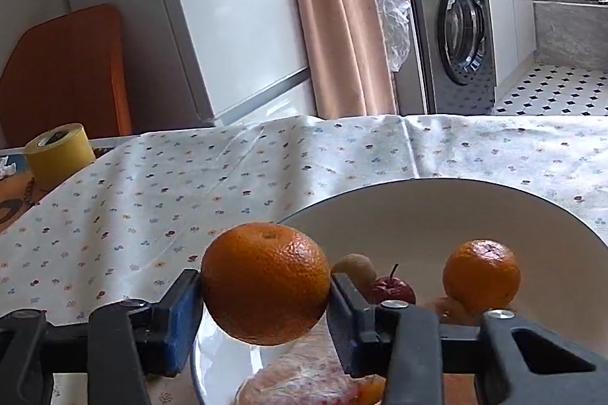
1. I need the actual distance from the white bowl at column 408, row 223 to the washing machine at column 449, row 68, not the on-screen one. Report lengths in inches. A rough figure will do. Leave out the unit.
62
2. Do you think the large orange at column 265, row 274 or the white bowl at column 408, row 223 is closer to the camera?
large orange
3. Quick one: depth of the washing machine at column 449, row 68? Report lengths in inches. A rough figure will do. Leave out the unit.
66
